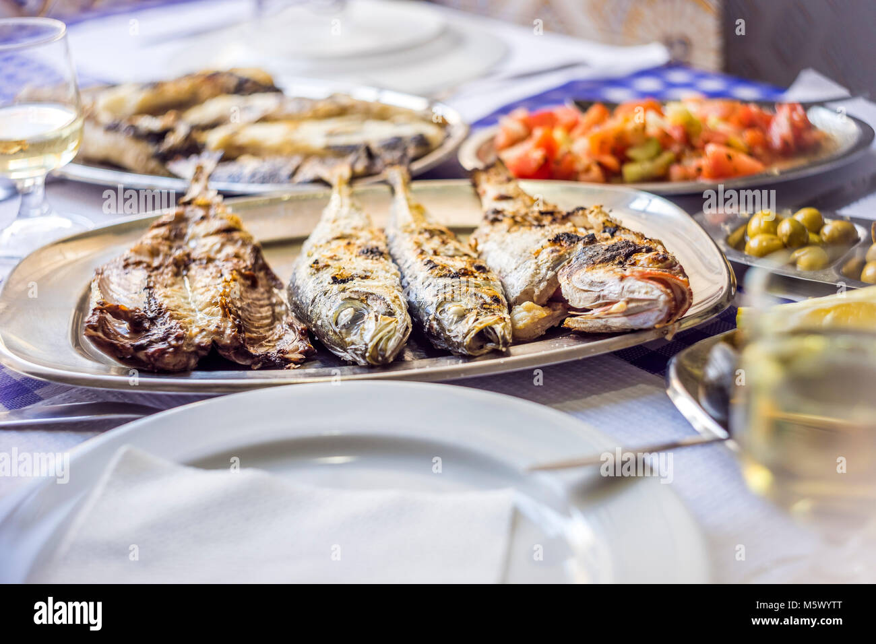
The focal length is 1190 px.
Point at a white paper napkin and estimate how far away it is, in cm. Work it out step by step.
Location: (272, 531)
Edges: (73, 524), (507, 538)
Span in pixels = √((507 − 73)² + (538 − 524)²) = 434 px
True span ≈ 18.9 cm
Distance from the camera = focal length × true span ÷ span in pixels = 1190 × 18.9 ÷ 434 = 51.8 cm
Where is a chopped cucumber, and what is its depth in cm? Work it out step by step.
Location: (647, 168)
Edges: (624, 176), (674, 159)
Span in pixels = √((674 − 624)² + (176 − 159)²) = 53 px
True span ≈ 3.8 cm
Distance from the camera = focal length × true span ÷ span in pixels = 1190 × 3.8 ÷ 53 = 85.3 cm
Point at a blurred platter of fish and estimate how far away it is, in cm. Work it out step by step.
Location: (254, 131)
Edges: (82, 135), (464, 128)
Span in pixels = √((464 − 82)² + (135 − 128)²) = 382 px
True span ≈ 29.0 cm
Distance from the camera = focal length × true span ÷ span in pixels = 1190 × 29.0 ÷ 382 = 90.3 cm
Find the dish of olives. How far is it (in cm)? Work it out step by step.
Location: (800, 241)
Edges: (733, 230), (875, 251)
Span in pixels = √((875 − 733)² + (251 − 230)²) = 144 px
True span ≈ 8.5 cm
Distance from the camera = focal length × true span ÷ span in pixels = 1190 × 8.5 ÷ 144 = 70.2 cm
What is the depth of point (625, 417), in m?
0.598
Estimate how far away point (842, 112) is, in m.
0.874
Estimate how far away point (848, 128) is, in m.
0.854
